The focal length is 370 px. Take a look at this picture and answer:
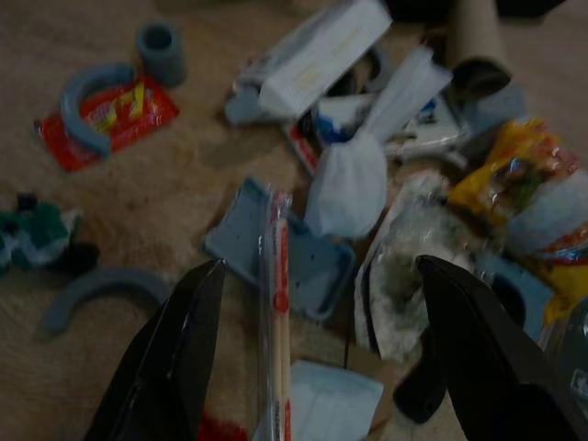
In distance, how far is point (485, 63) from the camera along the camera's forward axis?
0.25 metres

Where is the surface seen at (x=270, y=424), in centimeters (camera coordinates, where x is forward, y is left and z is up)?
(17.4, 1.1, -9.8)

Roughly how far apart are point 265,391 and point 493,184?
0.567 ft

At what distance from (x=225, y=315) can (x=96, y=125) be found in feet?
0.44

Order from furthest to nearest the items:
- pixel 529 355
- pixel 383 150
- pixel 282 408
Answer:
1. pixel 383 150
2. pixel 282 408
3. pixel 529 355

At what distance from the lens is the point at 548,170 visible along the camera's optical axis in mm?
212

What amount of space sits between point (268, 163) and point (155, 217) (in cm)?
7.6

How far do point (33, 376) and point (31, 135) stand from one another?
0.13 metres

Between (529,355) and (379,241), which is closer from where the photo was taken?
(529,355)

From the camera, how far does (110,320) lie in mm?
184

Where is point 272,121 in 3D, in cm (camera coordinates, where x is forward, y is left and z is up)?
(25.0, 1.4, 6.2)

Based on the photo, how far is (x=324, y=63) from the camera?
0.24 meters

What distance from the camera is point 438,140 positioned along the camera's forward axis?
0.822 feet

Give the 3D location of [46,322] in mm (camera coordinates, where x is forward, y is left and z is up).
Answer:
(173, 115, -51)

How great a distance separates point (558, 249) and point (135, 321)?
232mm

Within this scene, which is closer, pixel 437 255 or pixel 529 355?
pixel 529 355

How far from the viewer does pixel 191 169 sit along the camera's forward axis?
22.7cm

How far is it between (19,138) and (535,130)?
0.31 meters

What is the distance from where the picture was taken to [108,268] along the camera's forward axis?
0.19 m

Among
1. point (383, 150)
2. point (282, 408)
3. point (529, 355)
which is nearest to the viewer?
point (529, 355)

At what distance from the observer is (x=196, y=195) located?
0.722ft

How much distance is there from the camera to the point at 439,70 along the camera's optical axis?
0.24 m

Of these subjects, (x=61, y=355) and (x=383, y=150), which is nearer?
(x=61, y=355)
